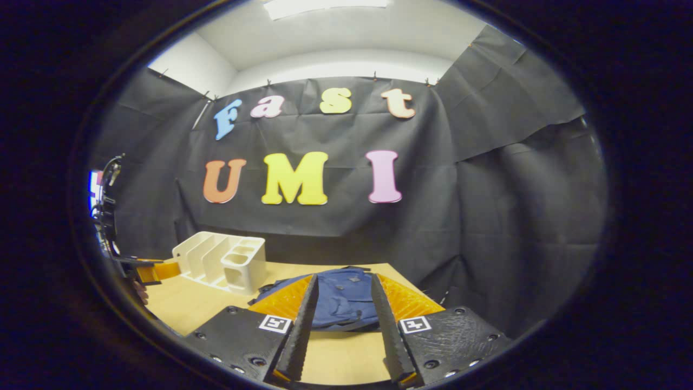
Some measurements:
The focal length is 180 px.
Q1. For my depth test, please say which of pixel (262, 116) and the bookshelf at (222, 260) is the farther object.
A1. Pixel (262, 116), I'd say.

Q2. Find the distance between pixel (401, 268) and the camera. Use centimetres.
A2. It's about 84.9 centimetres away.

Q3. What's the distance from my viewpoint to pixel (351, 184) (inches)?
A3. About 33.6 inches from the camera.

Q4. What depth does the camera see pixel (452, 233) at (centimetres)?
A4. Around 75.3 centimetres.

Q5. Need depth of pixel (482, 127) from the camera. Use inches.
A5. Its depth is about 21.0 inches.

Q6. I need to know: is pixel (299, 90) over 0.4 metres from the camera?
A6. yes

